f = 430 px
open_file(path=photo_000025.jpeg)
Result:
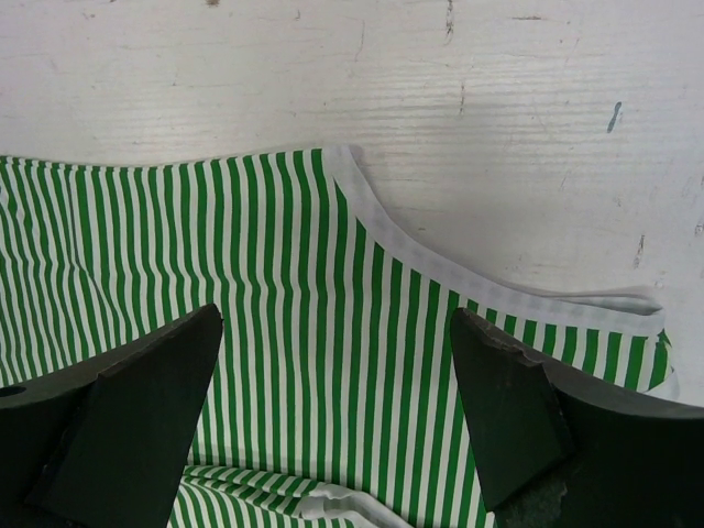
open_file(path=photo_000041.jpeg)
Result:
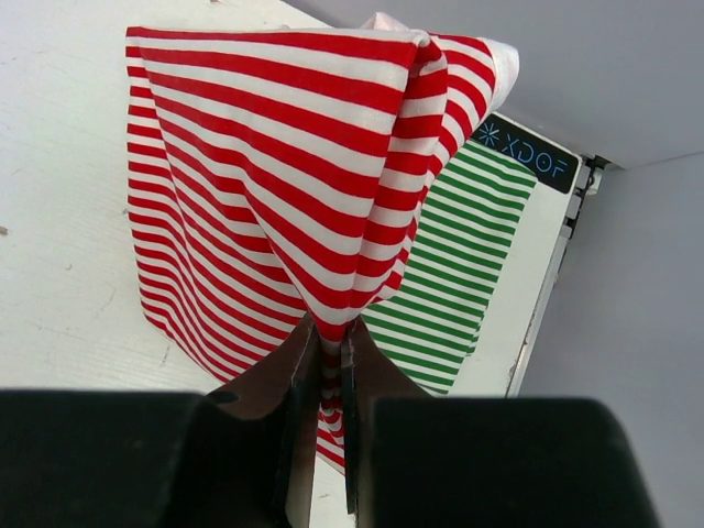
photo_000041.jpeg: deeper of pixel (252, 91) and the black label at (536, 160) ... The black label at (536, 160)
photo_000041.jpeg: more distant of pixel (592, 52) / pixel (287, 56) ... Pixel (592, 52)
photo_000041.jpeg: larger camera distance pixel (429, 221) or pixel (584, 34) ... Pixel (429, 221)
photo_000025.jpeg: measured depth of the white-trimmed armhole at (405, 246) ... 0.215 meters
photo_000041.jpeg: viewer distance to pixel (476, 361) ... 0.360 meters
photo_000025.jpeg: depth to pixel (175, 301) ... 0.258 meters
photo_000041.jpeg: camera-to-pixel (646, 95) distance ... 0.287 meters
